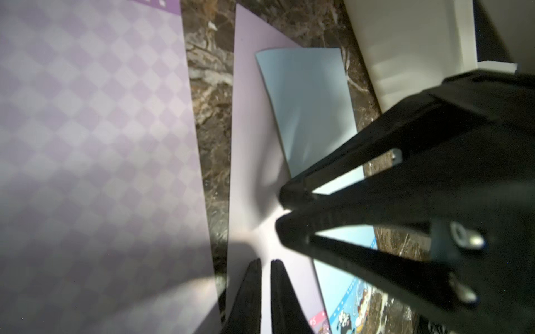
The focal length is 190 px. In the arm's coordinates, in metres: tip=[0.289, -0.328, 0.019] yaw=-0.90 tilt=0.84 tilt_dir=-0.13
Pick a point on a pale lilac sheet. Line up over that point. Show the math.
Pale lilac sheet: at (251, 130)
Spot straight below the gripper: (257, 264)
Error right in the picture ~ -0.006 m
Error up in the picture ~ 0.067 m
Picture right, in the arm's axes = (cos(yaw), sin(yaw)) = (cos(-0.90), sin(-0.90)) = (0.622, -0.783)
Picture up, in the arm's axes = (-sin(yaw), cos(yaw)) = (0.783, 0.622)
Move = error right * picture right + error up * picture up = -0.006 * (0.622, -0.783) + 0.067 * (0.783, 0.622) = (0.049, 0.046) m
Goal = tip + move = (0.289, -0.328) + (0.049, 0.046) = (0.338, -0.282) m
Length of the move = sqrt(0.049**2 + 0.046**2) = 0.067 m
Lined up before the move (within 0.02 m)? 0.067 >= 0.02, so no
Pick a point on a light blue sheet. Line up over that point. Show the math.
Light blue sheet: at (307, 110)
Spot straight below the gripper: (257, 264)
Error right in the picture ~ 0.041 m
Error up in the picture ~ 0.087 m
Picture right, in the arm's axes = (cos(yaw), sin(yaw)) = (cos(-0.90), sin(-0.90)) = (0.622, -0.783)
Picture up, in the arm's axes = (-sin(yaw), cos(yaw)) = (0.783, 0.622)
Move = error right * picture right + error up * picture up = 0.041 * (0.622, -0.783) + 0.087 * (0.783, 0.622) = (0.094, 0.022) m
Goal = tip + move = (0.289, -0.328) + (0.094, 0.022) = (0.383, -0.306) m
Length of the move = sqrt(0.094**2 + 0.022**2) = 0.097 m
Lined up before the move (within 0.02 m)? 0.097 >= 0.02, so no
